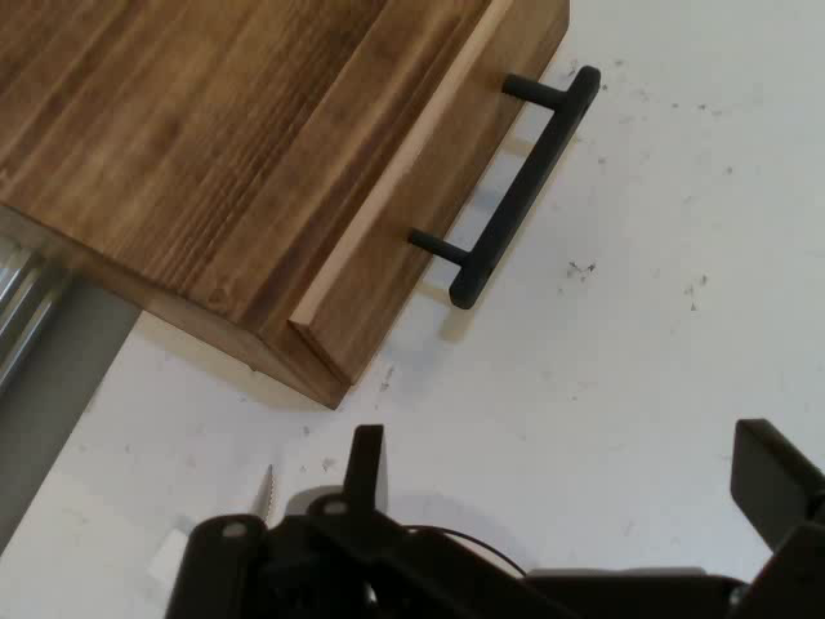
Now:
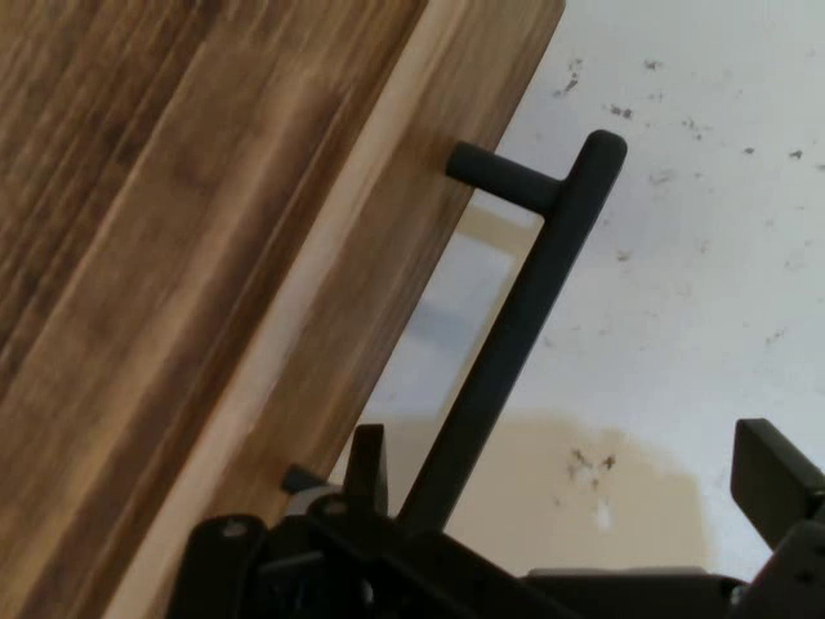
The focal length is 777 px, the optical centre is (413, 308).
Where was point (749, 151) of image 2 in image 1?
[675, 105]
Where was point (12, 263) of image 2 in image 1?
[293, 91]
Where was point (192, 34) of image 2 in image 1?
out of view
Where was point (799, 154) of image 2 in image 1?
[704, 106]
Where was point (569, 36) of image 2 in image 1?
[570, 48]
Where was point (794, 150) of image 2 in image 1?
[701, 104]
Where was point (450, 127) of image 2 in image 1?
[506, 60]
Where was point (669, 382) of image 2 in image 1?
[627, 224]
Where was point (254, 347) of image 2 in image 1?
[411, 132]
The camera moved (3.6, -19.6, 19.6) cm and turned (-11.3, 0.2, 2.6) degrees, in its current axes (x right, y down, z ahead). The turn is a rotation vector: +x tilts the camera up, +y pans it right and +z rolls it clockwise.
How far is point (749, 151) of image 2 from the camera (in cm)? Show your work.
In image 1: (675, 105)
Lens distortion: small
With the camera's turn undone = (675, 105) rotated by (11.3, -0.2, -2.6) degrees = (678, -83)
Parallax in y = -83 - 151 = -234 px
Pixels from centre = -83 - 308 = -391 px
Depth = (focal length * move down - pixels from centre * move ahead) / parallax = (777 * (-19.6) - (-391) * 19.6) / (-234) = (-15229.2 - (-7663.6)) / (-234) = -7565.6 / (-234) = 32.3 cm
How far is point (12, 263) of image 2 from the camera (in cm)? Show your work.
In image 1: (293, 91)
Lens distortion: small
With the camera's turn undone = (293, 91) rotated by (11.3, -0.2, -2.6) degrees = (266, -80)
Parallax in y = -80 - 263 = -343 px
Pixels from centre = -80 - 308 = -388 px
Depth = (focal length * move down - pixels from centre * move ahead) / parallax = (777 * (-19.6) - (-388) * 19.6) / (-343) = (-15229.2 - (-7604.8)) / (-343) = -7624.4 / (-343) = 22.2 cm
